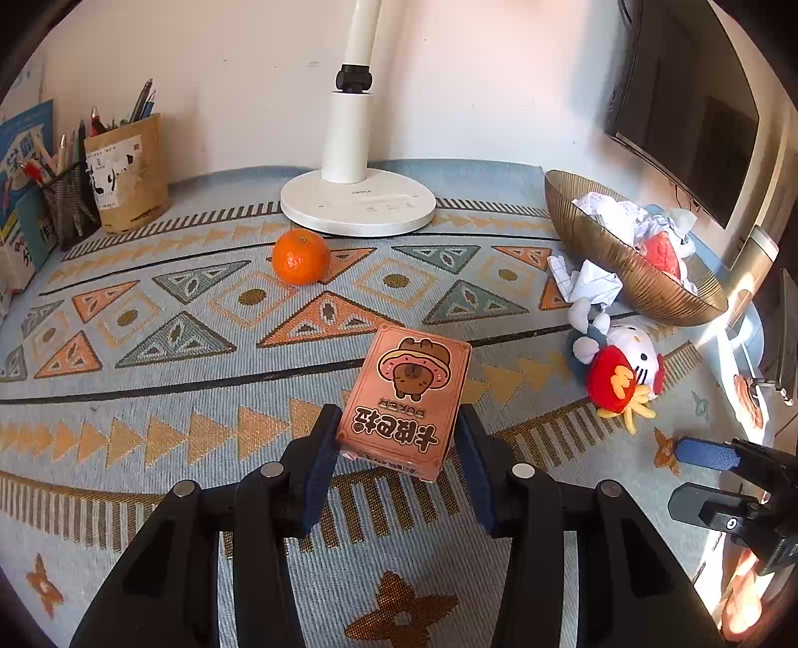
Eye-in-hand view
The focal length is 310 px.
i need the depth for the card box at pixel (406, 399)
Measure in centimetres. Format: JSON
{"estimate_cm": 11.2}

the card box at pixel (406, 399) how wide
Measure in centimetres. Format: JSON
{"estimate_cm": 4.0}

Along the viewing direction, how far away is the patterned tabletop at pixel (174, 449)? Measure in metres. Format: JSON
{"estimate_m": 0.109}

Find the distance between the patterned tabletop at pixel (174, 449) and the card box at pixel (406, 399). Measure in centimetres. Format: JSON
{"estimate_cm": 11.2}

